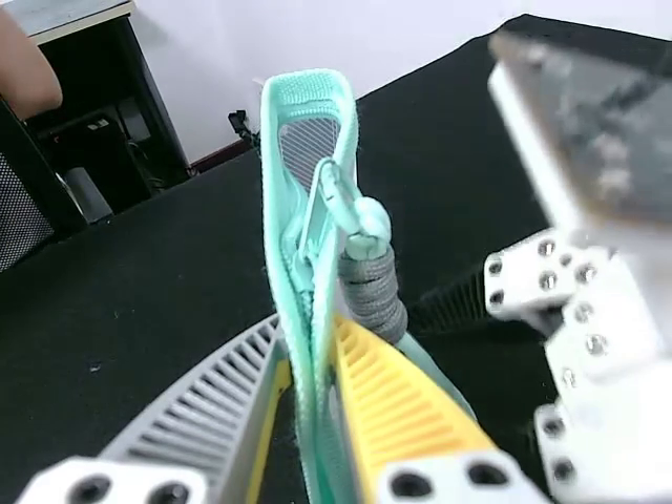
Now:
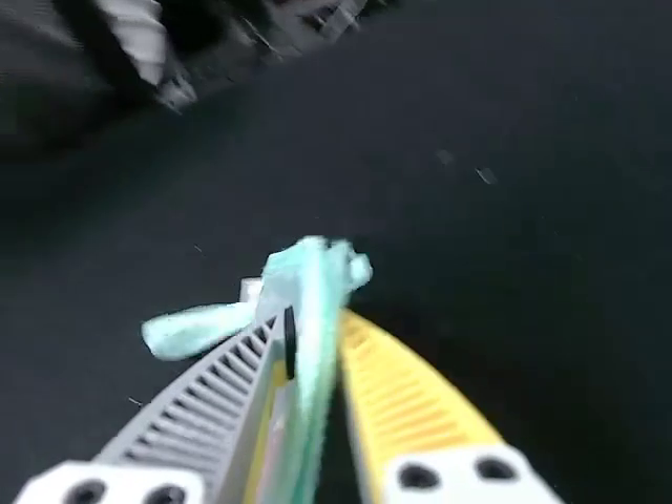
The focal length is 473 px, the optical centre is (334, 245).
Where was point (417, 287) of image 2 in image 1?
hidden
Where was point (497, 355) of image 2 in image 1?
hidden
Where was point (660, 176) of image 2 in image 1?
[461, 216]
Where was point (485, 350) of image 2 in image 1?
hidden
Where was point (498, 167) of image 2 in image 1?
hidden
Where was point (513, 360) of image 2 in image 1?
hidden
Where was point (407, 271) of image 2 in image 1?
hidden
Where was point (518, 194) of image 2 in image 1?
hidden
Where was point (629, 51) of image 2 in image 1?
[438, 148]
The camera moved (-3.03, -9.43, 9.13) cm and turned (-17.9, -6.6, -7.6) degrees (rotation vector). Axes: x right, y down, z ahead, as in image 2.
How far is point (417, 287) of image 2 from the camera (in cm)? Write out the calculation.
Same point in image 1: hidden, so can't triangulate
Depth by eye ≈ 30.5 cm
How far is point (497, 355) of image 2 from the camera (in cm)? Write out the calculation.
Same point in image 1: hidden, so can't triangulate
Depth by eye ≈ 26.8 cm
